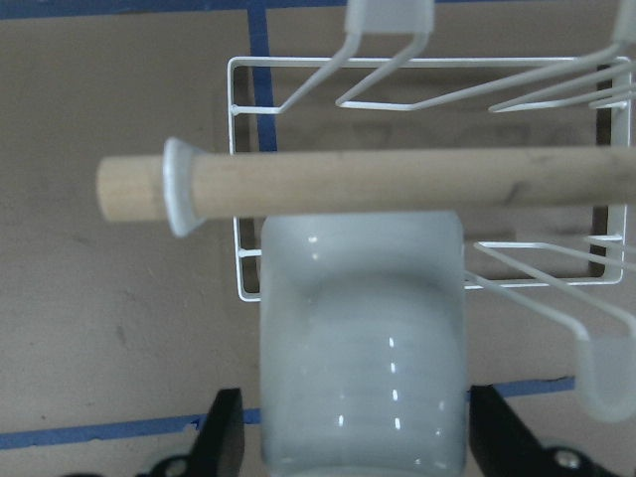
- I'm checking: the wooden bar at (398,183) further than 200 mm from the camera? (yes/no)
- No
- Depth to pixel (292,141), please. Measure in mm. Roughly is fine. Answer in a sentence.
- Pixel (292,141) sits about 261 mm away.
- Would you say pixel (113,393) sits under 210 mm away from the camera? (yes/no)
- No
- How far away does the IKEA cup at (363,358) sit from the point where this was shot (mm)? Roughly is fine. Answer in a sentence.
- It's 121 mm away.
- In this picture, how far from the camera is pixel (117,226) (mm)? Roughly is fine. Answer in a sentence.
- It's 259 mm away.
